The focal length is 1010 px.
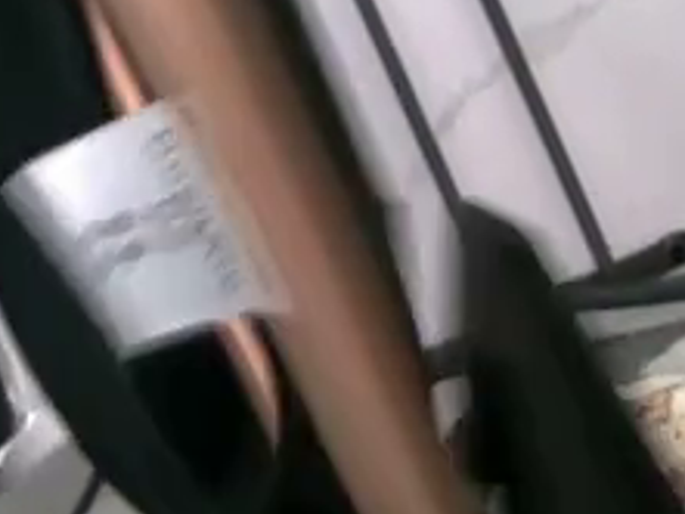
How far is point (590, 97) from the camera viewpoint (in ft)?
3.888

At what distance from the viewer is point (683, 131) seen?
121.4cm

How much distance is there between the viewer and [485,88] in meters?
1.151

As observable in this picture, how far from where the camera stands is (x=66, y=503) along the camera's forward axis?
2.525 feet

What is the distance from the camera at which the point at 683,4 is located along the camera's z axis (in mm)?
1231

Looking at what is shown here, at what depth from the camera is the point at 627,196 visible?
3.888 feet
